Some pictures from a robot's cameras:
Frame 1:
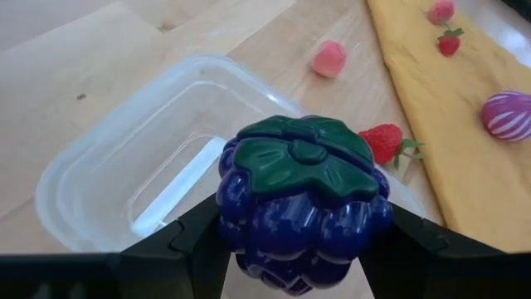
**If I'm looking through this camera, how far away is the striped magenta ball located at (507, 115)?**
27 centimeters.

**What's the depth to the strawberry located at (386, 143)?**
21 centimeters.

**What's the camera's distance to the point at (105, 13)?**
21 centimeters.

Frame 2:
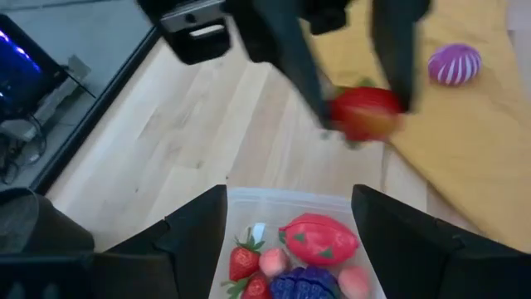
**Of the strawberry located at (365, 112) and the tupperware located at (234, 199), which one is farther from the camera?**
The tupperware.

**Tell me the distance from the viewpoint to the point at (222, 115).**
43 centimeters.

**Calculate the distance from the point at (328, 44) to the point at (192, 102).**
25 centimeters.

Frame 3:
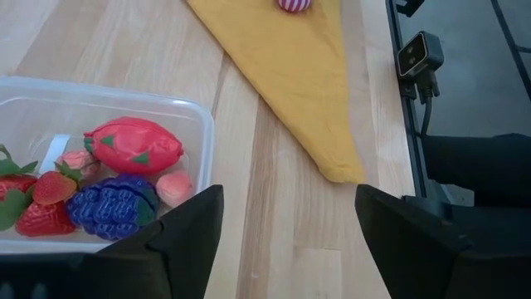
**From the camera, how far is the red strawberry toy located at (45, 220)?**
19 centimeters.

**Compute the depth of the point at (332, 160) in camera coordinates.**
27 centimeters.

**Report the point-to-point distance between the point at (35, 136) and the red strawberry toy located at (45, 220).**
9 centimeters.

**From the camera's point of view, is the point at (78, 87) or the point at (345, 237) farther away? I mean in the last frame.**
The point at (345, 237).

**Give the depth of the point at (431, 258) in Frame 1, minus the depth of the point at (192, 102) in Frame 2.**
-40 centimeters.

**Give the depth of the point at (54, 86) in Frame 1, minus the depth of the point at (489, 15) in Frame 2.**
-22 centimeters.

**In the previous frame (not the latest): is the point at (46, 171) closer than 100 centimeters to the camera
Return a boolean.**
True

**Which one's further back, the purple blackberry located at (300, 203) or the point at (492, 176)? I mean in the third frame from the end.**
The point at (492, 176).

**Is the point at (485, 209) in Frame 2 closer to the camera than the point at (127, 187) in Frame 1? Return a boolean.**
False

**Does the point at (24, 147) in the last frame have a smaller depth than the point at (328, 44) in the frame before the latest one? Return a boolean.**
True

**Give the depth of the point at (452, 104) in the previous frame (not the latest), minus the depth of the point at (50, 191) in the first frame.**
22 centimeters.

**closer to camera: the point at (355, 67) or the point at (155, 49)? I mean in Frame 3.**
The point at (155, 49).

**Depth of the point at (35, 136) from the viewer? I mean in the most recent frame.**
23 centimeters.

